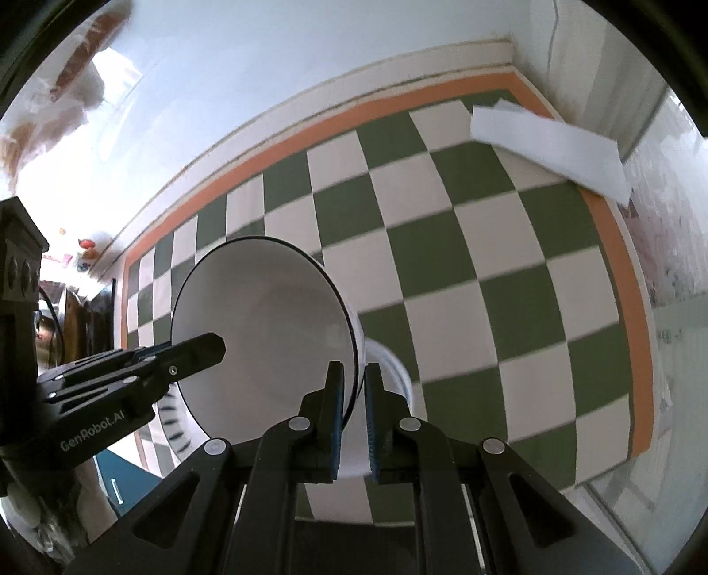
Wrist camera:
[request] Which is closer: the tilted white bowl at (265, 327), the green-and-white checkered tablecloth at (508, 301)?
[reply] tilted white bowl
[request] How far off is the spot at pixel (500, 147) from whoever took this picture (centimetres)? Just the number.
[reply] 23.9
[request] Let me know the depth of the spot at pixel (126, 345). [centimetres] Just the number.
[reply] 44.8
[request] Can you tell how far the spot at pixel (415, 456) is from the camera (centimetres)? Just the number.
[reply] 6.8
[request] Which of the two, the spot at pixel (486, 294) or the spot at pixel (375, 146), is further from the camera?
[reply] spot at pixel (375, 146)
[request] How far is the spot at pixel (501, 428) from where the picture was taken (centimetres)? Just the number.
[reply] 20.5
